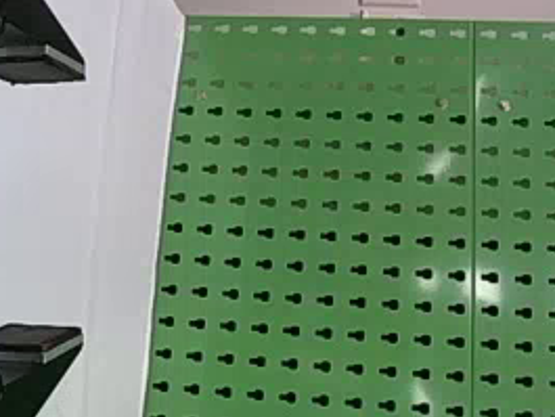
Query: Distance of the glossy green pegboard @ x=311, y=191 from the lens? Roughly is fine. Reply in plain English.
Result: Its depth is about 0.73 m.
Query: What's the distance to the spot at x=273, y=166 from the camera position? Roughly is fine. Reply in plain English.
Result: Depth: 0.74 m.
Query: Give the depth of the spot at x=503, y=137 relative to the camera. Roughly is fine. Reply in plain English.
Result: I'd estimate 0.72 m.
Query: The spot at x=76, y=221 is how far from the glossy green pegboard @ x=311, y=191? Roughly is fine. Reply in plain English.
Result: Somewhere around 0.36 m.
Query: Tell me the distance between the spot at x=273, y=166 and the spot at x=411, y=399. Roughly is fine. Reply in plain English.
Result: Looks like 0.42 m.
